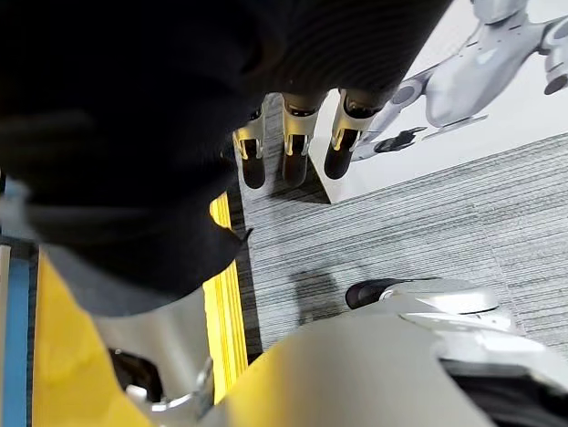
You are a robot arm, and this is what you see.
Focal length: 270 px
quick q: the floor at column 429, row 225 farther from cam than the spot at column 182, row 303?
Yes.
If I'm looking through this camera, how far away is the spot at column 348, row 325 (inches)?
Approximately 5 in.
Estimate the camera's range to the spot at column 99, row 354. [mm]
The depth is 375 mm.
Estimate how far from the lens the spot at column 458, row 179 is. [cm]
Estimated at 53 cm.
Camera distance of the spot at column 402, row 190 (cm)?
Maybe 56 cm.
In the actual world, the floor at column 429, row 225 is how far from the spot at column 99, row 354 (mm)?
My estimate is 589 mm.
